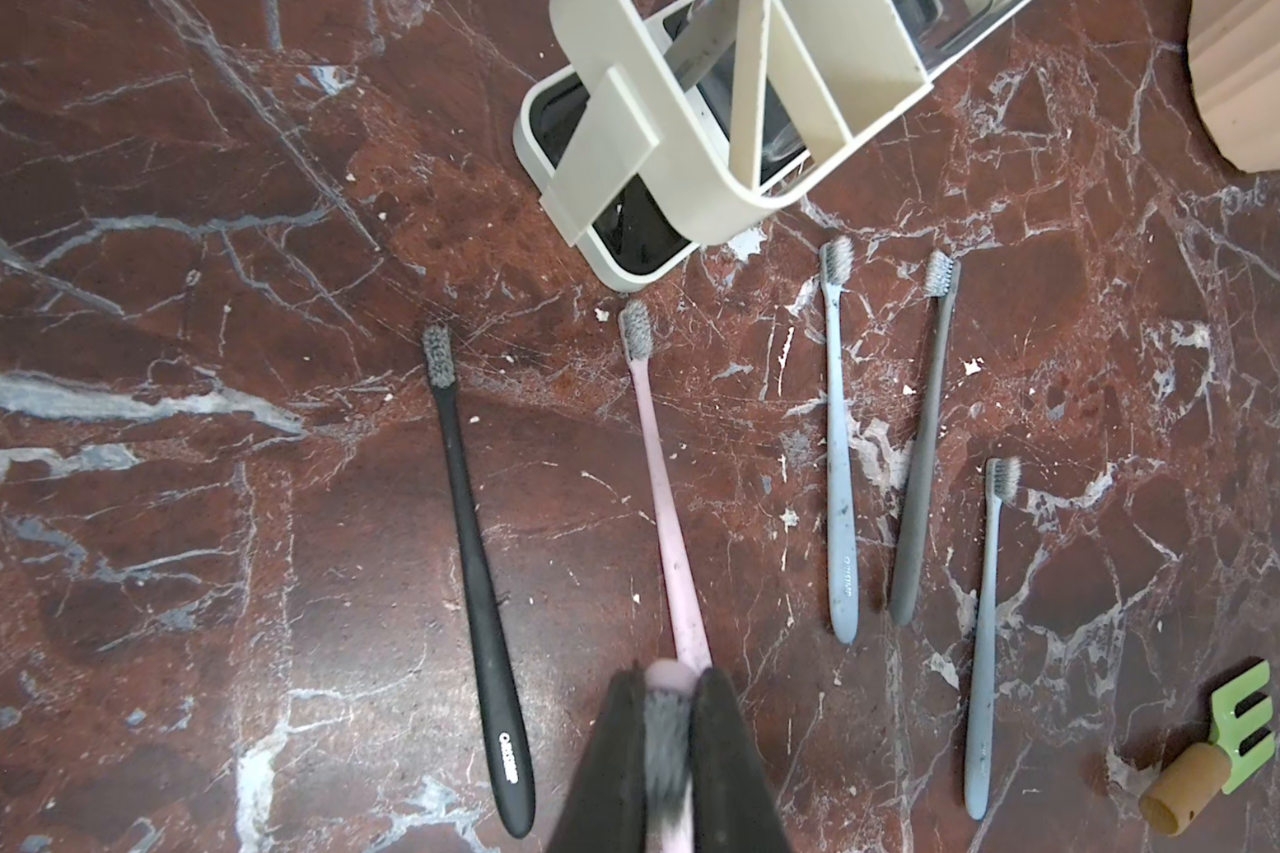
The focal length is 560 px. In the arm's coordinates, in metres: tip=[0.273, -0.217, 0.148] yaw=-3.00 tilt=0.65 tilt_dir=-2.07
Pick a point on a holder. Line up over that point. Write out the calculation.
Holder: pixel (617, 48)
Spot straight below the gripper: (670, 699)
Gap right in the picture ≈ 0.002 m
Gap up in the picture ≈ 0.126 m
Picture right, in the arm's axes = (cos(yaw), sin(yaw)) = (cos(-3.00), sin(-3.00)) = (-0.990, -0.141)
Picture up, in the arm's axes = (-sin(yaw), cos(yaw)) = (0.141, -0.990)
Move = gap right * picture right + gap up * picture up = 0.002 * (-0.990, -0.141) + 0.126 * (0.141, -0.990) = (0.016, -0.125) m
Target = tip + move = (0.273, -0.217) + (0.016, -0.125) = (0.289, -0.342) m
Length of the move = sqrt(0.016^2 + (-0.125)^2) = 0.126 m
Lined up to begin with (within 0.02 m)? 0.126 >= 0.02, so no
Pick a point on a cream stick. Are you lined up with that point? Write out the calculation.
Cream stick: pixel (758, 24)
Spot straight below the gripper: (670, 699)
Gap right in the picture ≈ 0.033 m
Gap up in the picture ≈ 0.134 m
Picture right, in the arm's axes = (cos(yaw), sin(yaw)) = (cos(-3.00), sin(-3.00)) = (-0.990, -0.141)
Picture up, in the arm's axes = (-sin(yaw), cos(yaw)) = (0.141, -0.990)
Move = gap right * picture right + gap up * picture up = 0.033 * (-0.990, -0.141) + 0.134 * (0.141, -0.990) = (-0.014, -0.137) m
Target = tip + move = (0.273, -0.217) + (-0.014, -0.137) = (0.259, -0.354) m
Length of the move = sqrt((-0.014)^2 + (-0.137)^2) = 0.138 m
Lined up (within 0.02 m)? 0.138 >= 0.02, so no
